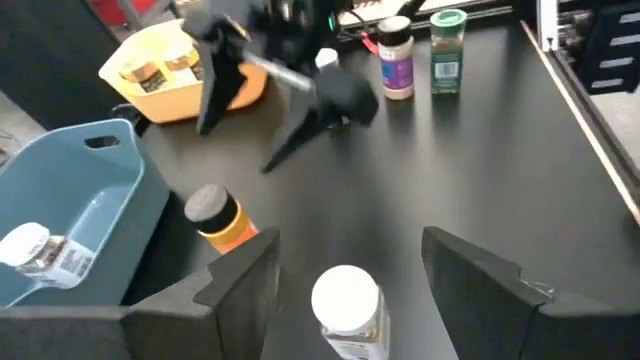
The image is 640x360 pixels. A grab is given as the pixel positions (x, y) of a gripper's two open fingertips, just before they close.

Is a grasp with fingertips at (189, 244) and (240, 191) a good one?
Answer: Yes

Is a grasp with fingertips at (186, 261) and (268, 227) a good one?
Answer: No

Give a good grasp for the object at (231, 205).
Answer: [[194, 242], [247, 199]]

